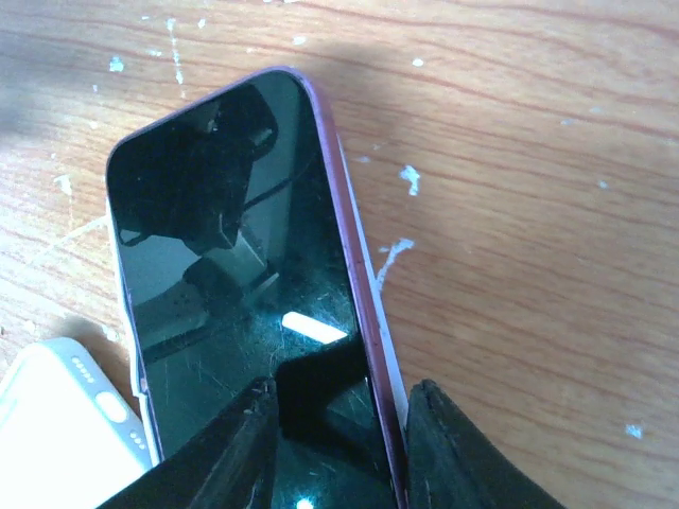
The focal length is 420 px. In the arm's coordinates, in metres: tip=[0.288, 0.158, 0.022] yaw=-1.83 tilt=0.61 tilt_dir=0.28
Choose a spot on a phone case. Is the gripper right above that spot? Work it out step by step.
Phone case: pixel (389, 395)
Going straight down, the gripper lands at: (345, 393)
Offset right in the image ≈ 0.012 m
Offset up in the image ≈ 0.002 m
Image right, in the arm's axes = (cos(yaw), sin(yaw)) = (cos(-1.83), sin(-1.83)) = (-0.256, -0.967)
Image up, in the arm's axes = (-sin(yaw), cos(yaw)) = (0.967, -0.256)
Move = offset right × image right + offset up × image up = 0.012 × (-0.256, -0.967) + 0.002 × (0.967, -0.256) = (-0.001, -0.012) m
Goal = tip + move = (0.288, 0.158) + (-0.001, -0.012) = (0.287, 0.146) m
Distance to move = √((-0.001)² + (-0.012)²) = 0.012 m
Lined up (within 0.02 m)? 0.012 < 0.02, so yes
